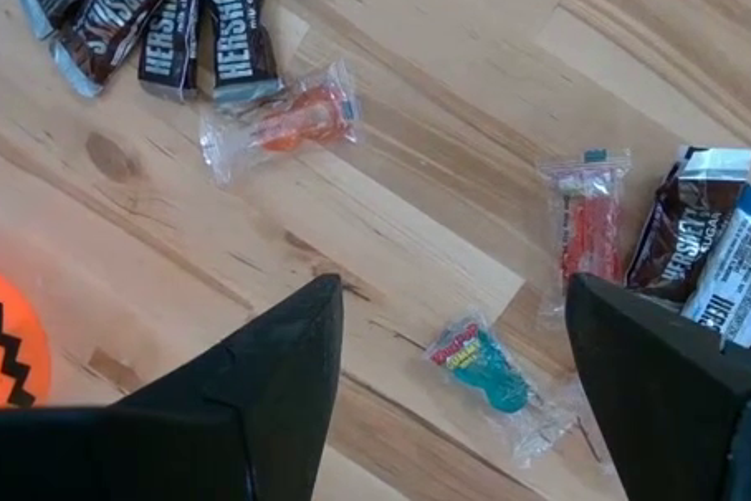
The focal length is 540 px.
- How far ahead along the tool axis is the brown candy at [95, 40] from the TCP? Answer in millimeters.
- 157 millimeters
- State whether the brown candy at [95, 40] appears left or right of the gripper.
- left
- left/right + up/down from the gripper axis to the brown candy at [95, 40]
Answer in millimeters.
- 157 millimeters to the left, then 40 millimeters up
